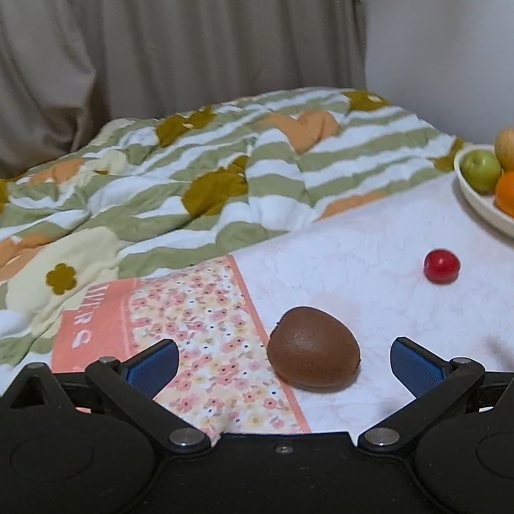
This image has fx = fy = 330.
**Question:** Which of the red cherry tomato and the brown kiwi is the camera farther from?
**Answer:** The red cherry tomato is further away.

**Question:** Give me the direct distance from the striped flowered quilt near 158,196 to the red cherry tomato near 441,266.
**Answer:** 25.0 inches or so.

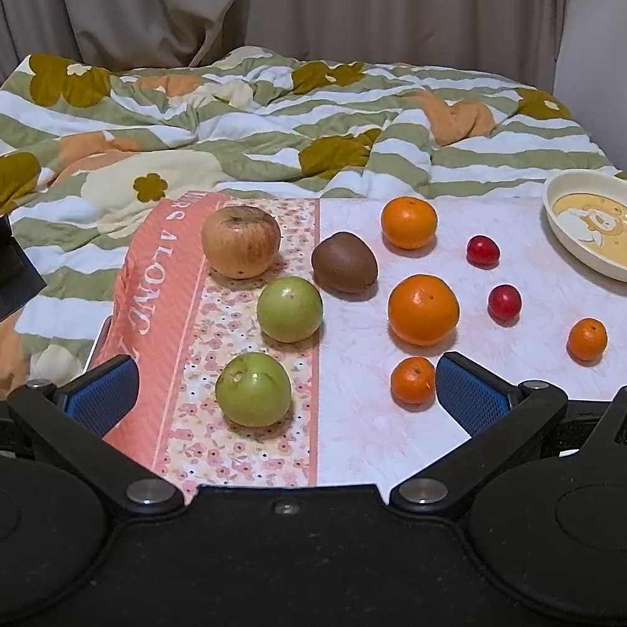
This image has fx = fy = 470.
**Question:** Which of the green apple near 252,385 and the red apple near 482,250 is the camera farther from?
**Answer:** The red apple is further away.

**Question:** Give me the direct distance from the plate near 596,233 to the green apple near 252,385.
**Answer:** 17.2 inches or so.

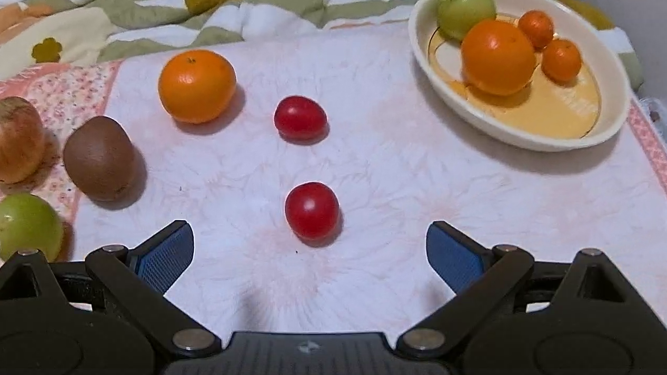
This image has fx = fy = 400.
**Question:** Which of the brown kiwi and the white dish is the camera farther from?
**Answer:** The white dish is further away.

**Question:** Give me the direct distance from the orange near 197,82 to the brown kiwi near 98,156.
**Answer:** 3.4 inches or so.

